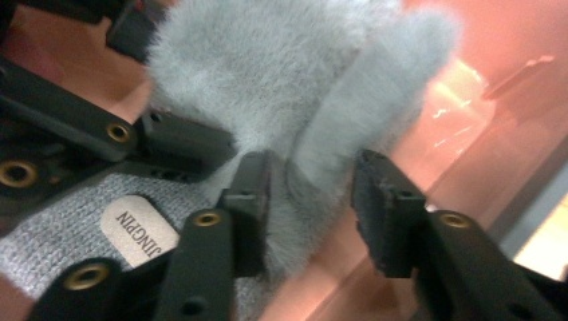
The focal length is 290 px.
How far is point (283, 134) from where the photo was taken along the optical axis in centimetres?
11.4

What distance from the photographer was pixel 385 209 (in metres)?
0.069

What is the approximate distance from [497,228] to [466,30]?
0.132 meters

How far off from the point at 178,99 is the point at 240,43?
33mm

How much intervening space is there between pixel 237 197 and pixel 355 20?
8.1 cm

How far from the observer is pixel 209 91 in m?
0.115

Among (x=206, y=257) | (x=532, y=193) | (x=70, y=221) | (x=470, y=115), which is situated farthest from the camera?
(x=470, y=115)

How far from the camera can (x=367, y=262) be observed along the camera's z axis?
145mm

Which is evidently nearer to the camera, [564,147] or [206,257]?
[206,257]

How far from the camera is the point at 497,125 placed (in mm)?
156

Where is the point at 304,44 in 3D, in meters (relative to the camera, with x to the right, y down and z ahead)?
(0.008, -0.045, 0.114)

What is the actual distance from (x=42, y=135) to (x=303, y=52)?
0.087 meters

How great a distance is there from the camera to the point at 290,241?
115mm

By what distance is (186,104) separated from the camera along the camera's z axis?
0.116 meters

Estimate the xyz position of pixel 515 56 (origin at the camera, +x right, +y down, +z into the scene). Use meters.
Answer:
(0.120, -0.054, 0.150)

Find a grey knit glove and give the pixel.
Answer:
(54, 246)

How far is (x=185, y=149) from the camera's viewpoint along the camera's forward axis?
0.098 meters

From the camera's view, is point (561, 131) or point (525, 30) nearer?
point (561, 131)
